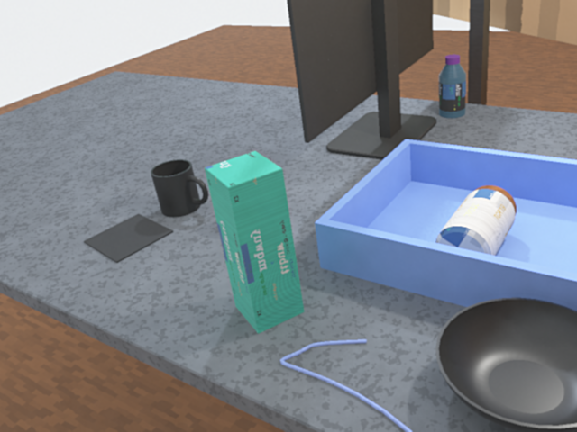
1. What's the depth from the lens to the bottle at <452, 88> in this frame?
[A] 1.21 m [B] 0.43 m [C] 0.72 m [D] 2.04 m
A
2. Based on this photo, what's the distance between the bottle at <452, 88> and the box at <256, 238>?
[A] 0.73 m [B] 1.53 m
A
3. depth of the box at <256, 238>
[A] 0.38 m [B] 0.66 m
B
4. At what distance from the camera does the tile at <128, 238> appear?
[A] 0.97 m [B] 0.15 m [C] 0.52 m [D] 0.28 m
A
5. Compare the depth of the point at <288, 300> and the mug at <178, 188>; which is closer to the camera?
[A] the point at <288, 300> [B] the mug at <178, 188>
A
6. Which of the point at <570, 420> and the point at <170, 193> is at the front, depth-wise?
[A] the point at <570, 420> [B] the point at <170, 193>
A
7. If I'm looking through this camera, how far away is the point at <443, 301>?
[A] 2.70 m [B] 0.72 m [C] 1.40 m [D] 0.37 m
B
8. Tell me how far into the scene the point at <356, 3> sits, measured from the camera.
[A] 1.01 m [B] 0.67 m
A
